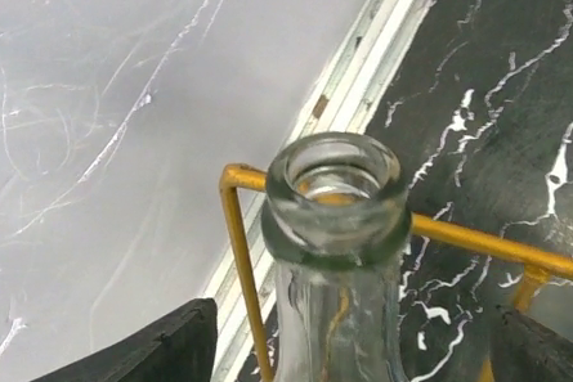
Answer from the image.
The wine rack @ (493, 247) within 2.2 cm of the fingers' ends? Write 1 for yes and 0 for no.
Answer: 0
